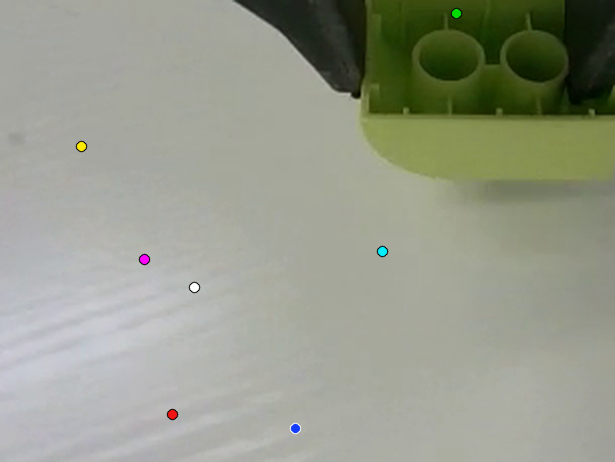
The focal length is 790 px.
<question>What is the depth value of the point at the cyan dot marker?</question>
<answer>16.5 cm</answer>
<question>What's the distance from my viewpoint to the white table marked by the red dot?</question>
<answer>16.1 cm</answer>
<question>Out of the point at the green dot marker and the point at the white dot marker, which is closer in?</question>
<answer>the point at the green dot marker</answer>
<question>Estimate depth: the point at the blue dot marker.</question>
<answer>15.4 cm</answer>
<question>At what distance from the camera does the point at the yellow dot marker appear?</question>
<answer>19.2 cm</answer>
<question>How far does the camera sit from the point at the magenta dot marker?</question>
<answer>17.6 cm</answer>
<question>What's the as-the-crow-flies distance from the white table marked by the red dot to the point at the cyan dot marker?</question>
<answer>5.2 cm</answer>
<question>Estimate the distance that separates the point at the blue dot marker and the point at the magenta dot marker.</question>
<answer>5.0 cm</answer>
